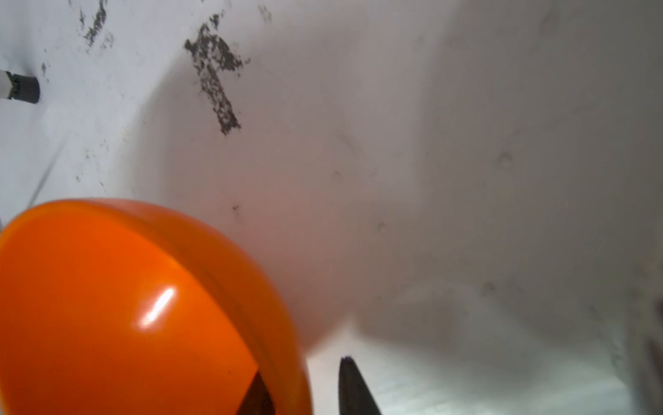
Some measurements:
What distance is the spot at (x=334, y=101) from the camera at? The spot at (x=334, y=101) lies at roughly 10.4cm from the camera.
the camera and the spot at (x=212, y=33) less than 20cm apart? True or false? True
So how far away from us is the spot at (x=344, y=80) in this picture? From where the picture was taken, the spot at (x=344, y=80) is about 10.2cm away.
